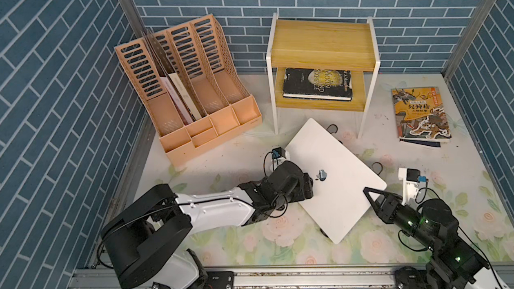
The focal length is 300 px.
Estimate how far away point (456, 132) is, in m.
1.06
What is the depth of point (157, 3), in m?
1.02
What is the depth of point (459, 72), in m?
1.20
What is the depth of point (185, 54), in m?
1.08
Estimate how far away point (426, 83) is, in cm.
122.0
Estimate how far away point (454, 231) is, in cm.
62.1
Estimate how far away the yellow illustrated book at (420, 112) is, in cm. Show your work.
Edge pixels: (395, 115), (444, 110)
Real span ≈ 17.2 cm
Span in the image = √((444 − 395)² + (115 − 110)²) = 49 px
Distance = focal length × real span ÷ span in the image = 300 × 17.2 ÷ 49 = 105.3 cm
